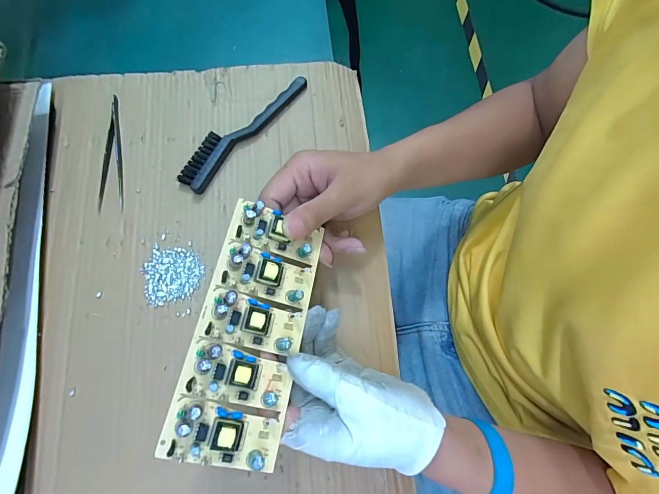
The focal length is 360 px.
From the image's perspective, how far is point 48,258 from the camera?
0.336 m

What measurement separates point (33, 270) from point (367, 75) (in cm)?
130.3

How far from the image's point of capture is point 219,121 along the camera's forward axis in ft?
1.275

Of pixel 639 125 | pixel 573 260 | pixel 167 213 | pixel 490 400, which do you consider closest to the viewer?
pixel 639 125

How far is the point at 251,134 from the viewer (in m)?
0.381

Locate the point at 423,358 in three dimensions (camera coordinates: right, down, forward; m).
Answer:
(0.125, 0.148, 0.485)

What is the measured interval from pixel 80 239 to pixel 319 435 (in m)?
0.283

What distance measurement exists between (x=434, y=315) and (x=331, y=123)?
0.287 metres

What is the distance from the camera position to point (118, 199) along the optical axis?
0.357 meters

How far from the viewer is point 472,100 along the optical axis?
1.391m

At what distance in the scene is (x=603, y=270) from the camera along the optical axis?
24.6cm

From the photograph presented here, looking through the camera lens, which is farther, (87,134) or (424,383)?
(424,383)

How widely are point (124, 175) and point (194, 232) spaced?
0.094 meters

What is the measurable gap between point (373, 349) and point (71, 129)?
381mm

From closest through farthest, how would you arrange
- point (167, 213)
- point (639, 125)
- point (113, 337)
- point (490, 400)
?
point (639, 125) < point (113, 337) < point (167, 213) < point (490, 400)

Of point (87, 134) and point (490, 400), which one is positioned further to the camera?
point (490, 400)

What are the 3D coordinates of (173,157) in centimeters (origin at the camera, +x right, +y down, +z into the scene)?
(-16.1, -9.3, 37.6)

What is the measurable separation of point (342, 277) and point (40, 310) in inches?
10.63

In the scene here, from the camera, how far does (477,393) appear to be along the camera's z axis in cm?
45.6

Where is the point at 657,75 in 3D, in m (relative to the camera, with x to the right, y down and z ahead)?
(0.190, -0.099, 0.210)

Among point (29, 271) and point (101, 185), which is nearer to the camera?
point (29, 271)

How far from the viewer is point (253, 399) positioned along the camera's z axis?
24.3 cm

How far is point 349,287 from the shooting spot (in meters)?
0.340
